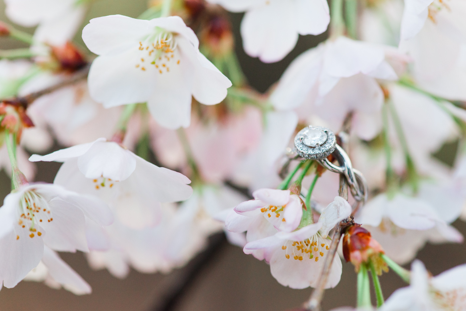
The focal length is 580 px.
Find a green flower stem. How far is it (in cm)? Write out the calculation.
Location: (387, 147)
Endpoints: (384, 104), (389, 191)
Size in pixels = √((389 - 384)² + (191 - 104)²) = 87 px
Actual size ≈ 2.1 cm
Distance from the camera = focal length × actual size / size in pixels = 580 × 2.1 / 87 = 14.0 cm
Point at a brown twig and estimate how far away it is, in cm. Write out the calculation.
Location: (51, 89)
Endpoints: (3, 101), (88, 71)
Size in pixels = √((88 - 3)² + (101 - 71)²) = 90 px
Actual size ≈ 2.1 cm
Distance from the camera = focal length × actual size / size in pixels = 580 × 2.1 / 90 = 13.5 cm
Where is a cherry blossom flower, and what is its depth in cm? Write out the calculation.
Location: (118, 180)
Endpoints: (33, 155), (183, 200)
Size in pixels = √((183 - 33)² + (200 - 155)²) = 157 px
Actual size ≈ 3.2 cm
Distance from the camera = focal length × actual size / size in pixels = 580 × 3.2 / 157 = 11.8 cm
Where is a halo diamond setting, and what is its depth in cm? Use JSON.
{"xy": [315, 142], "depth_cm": 11.2}
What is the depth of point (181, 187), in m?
0.114
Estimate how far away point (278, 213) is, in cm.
10.9
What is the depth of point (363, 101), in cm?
12.9
